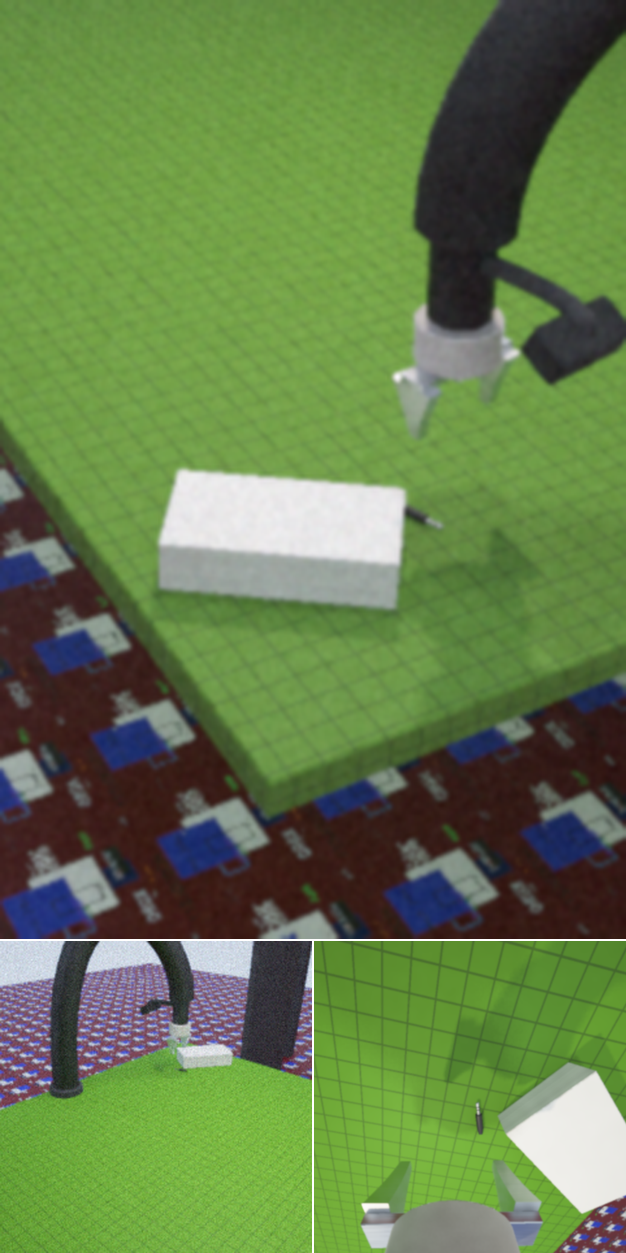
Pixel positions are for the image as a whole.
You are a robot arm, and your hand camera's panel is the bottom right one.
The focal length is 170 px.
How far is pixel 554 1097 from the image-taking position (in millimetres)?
153

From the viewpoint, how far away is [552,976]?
15.8 cm

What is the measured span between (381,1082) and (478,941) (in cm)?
14.1

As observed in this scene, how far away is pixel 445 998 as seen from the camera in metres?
0.155

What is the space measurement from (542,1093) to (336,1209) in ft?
1.139

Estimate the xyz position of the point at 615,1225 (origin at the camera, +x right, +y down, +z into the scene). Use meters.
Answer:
(1.093, 1.003, 1.281)

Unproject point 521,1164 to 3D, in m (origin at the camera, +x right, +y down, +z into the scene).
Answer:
(0.065, 0.092, 0.222)

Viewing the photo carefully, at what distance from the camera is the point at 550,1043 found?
6.86 inches

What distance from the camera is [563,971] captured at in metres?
0.157

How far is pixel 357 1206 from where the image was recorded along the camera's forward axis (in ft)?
0.767

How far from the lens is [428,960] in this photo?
146 millimetres

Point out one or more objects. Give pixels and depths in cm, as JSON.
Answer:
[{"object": "box", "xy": [578, 1138], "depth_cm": 16.5}, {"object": "plug", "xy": [479, 1120], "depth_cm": 18.7}]

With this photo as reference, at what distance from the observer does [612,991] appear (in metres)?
0.165
